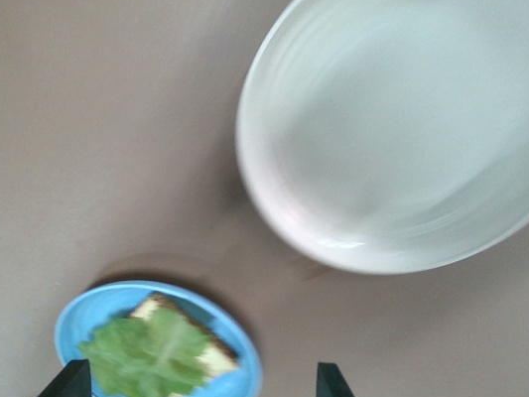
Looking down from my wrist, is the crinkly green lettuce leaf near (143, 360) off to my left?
yes
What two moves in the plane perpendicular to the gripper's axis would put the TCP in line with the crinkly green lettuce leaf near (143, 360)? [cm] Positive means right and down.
(-7.2, 8.5)
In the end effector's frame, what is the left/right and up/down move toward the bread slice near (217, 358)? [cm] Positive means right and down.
(-0.1, 8.2)
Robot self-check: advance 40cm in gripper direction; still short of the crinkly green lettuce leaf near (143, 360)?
no
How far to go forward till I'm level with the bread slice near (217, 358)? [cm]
18.7
